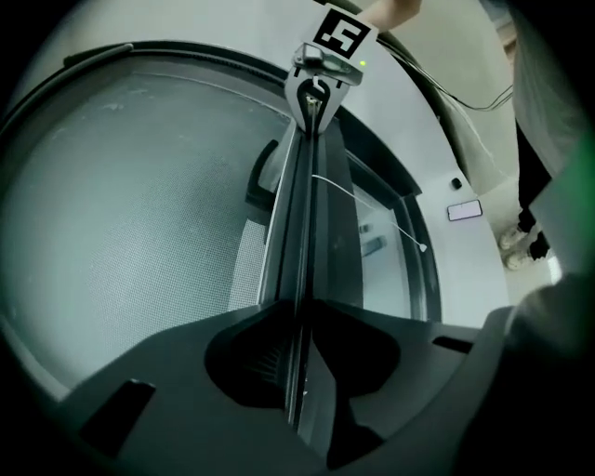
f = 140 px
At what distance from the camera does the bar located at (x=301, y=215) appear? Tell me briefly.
The distance from the camera to the bar located at (x=301, y=215) is 136 millimeters.
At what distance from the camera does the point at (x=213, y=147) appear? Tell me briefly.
The distance from the camera to the point at (x=213, y=147) is 200 millimeters.
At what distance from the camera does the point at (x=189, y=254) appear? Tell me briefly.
The distance from the camera to the point at (x=189, y=254) is 142 millimeters.
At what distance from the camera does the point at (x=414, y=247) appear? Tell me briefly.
The distance from the camera to the point at (x=414, y=247) is 560 millimeters.
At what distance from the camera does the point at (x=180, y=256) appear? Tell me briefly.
The distance from the camera to the point at (x=180, y=256) is 136 millimeters.
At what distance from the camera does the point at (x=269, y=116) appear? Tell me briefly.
The distance from the camera to the point at (x=269, y=116) is 311 millimeters.
